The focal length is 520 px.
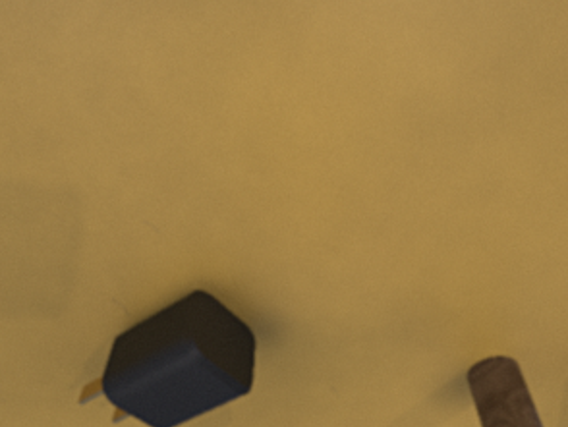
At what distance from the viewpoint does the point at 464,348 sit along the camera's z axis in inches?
6.39

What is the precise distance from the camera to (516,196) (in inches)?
5.08

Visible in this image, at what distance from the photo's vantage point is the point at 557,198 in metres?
0.13

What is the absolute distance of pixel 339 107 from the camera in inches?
4.63

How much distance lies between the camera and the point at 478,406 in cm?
15.7

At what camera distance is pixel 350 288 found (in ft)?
0.48

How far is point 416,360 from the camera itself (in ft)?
0.54

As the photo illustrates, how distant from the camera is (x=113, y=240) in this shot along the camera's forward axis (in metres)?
0.14
